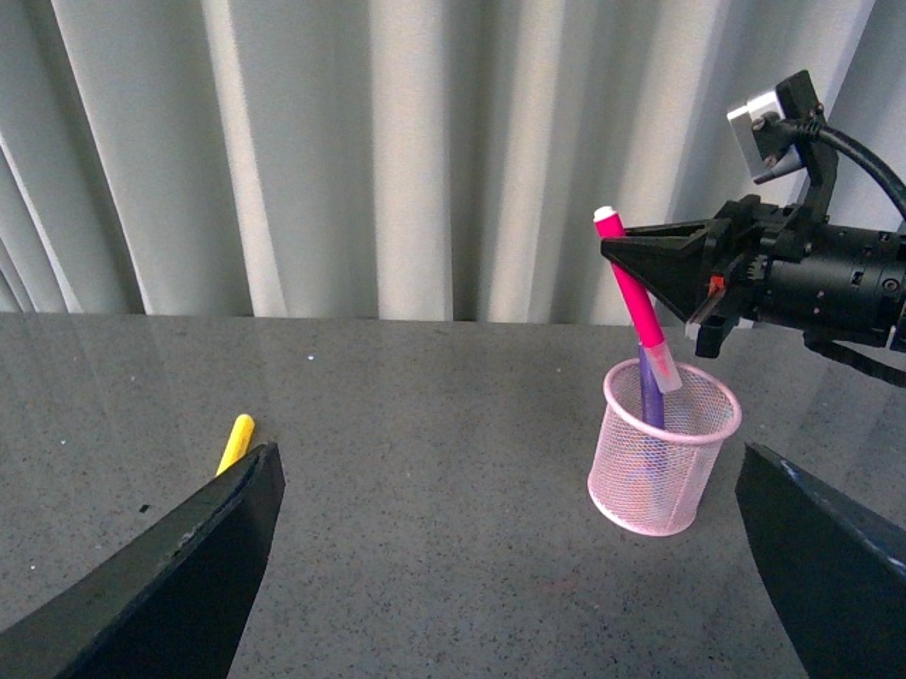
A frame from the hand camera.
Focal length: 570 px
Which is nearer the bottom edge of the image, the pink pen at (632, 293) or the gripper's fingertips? The gripper's fingertips.
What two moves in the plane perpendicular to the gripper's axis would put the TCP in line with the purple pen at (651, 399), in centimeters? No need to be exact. Right: 13 centimeters, down: 16 centimeters.
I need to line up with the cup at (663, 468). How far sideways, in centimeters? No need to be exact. Right: 13 centimeters.
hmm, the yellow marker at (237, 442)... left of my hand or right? Left.
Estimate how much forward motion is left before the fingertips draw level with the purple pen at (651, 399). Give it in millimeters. ~250 millimeters.
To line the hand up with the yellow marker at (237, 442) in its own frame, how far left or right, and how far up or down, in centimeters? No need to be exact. Left: 18 centimeters, down: 22 centimeters.
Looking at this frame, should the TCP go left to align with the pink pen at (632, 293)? No.
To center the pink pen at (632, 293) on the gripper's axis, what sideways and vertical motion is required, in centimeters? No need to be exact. Right: 10 centimeters, down: 7 centimeters.
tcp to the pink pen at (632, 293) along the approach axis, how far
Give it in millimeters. ~229 millimeters.
